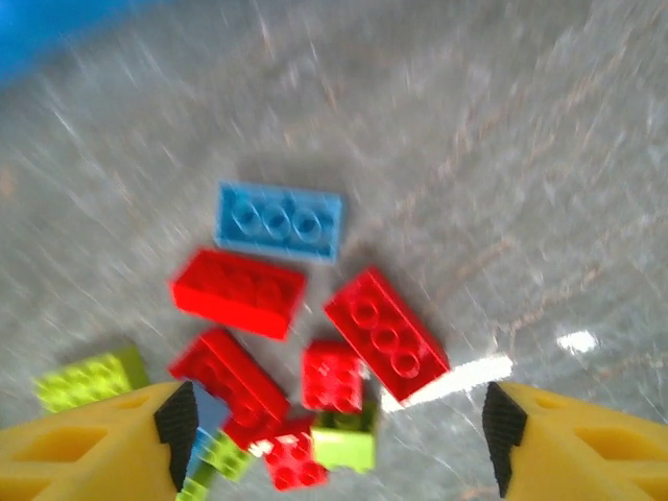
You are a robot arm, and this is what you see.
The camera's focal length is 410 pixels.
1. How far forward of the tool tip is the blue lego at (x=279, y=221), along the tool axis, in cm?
About 12.3 cm.
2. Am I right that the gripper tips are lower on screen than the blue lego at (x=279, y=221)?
Yes.
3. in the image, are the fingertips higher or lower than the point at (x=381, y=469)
Higher.
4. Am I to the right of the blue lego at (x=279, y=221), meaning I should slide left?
Yes
